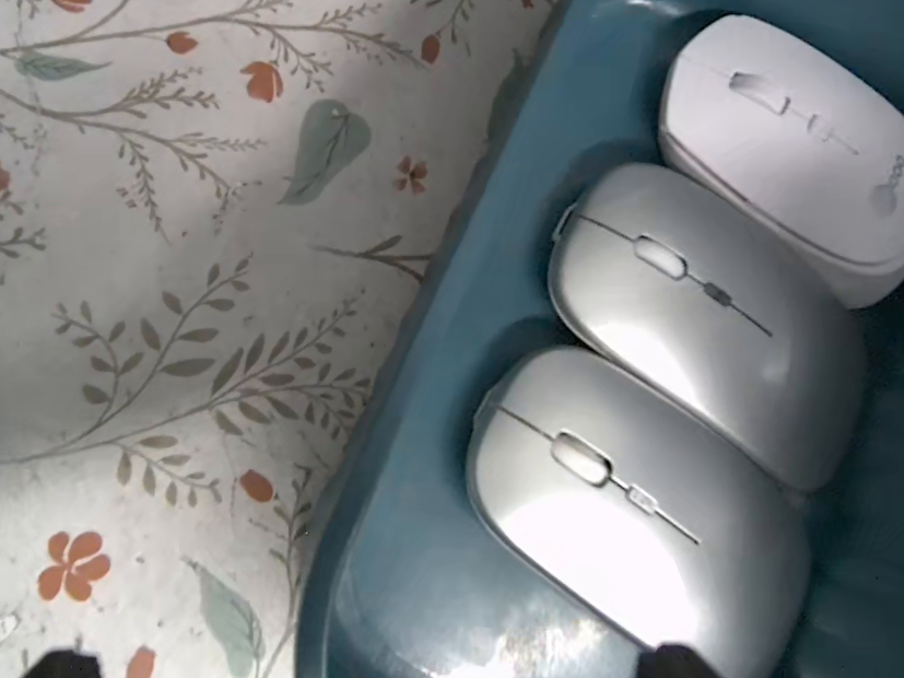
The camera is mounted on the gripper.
Question: Compute the real length of the mouse at (610, 489).
A. 105 millimetres
B. 62 millimetres
Answer: A.

Question: I need the width of the mouse at (610, 489).
A. 110 millimetres
B. 56 millimetres
Answer: B.

Question: What's the depth to the white mice at (777, 128)?
A. 216 millimetres
B. 107 millimetres
Answer: A.

Question: What is the true 3D distance from the white mice at (777, 128) to the mouse at (610, 489)?
A. 112 millimetres
B. 29 millimetres
C. 56 millimetres
Answer: A.

